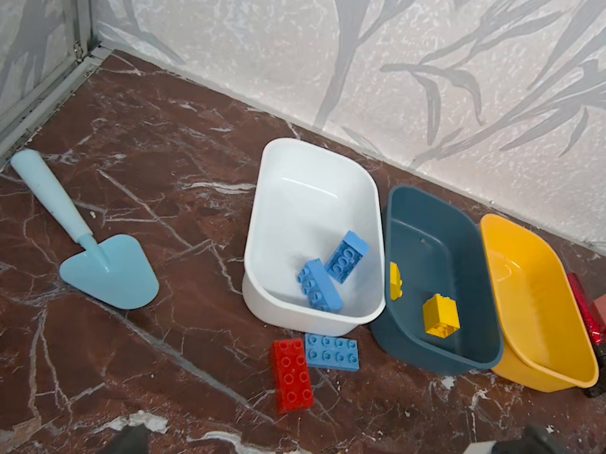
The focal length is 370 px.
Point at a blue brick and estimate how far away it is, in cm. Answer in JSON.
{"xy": [329, 352], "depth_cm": 40.8}
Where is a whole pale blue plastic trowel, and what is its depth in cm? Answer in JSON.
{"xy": [111, 271], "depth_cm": 37.2}
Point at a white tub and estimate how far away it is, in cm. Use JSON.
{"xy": [318, 195], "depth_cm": 55.6}
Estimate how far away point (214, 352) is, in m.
0.37
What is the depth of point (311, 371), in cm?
40.1
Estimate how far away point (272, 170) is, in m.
0.53
